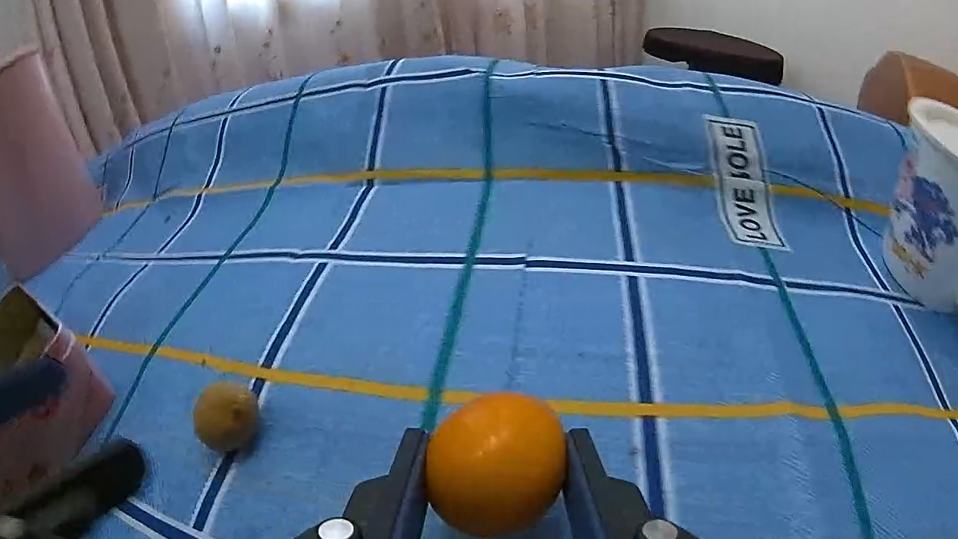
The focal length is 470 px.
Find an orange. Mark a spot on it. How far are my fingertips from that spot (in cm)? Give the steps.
Where the fingertips would meet: pixel (496, 450), depth ~ 12.9 cm
Orange: pixel (497, 458), depth ~ 10.1 cm
Ahead = object depth - fingertip depth = 10.1 - 12.9 = -2.8 cm
Right of the fingertips ~ 0.0 cm
Down from the fingertips ~ -0.6 cm
Straight-line distance = sqrt(ahead**2 + right**2 + down**2) = sqrt((-2.8)**2 + 0.0**2 + (-0.6)**2) = 2.9 cm
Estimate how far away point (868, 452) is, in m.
0.124
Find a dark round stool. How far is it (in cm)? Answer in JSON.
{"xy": [708, 51], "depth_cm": 143.0}
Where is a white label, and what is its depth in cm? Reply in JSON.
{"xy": [746, 202], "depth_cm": 23.9}
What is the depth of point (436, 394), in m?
0.167
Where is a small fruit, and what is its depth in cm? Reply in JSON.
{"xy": [223, 414], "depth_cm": 14.5}
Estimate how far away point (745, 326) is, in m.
0.177
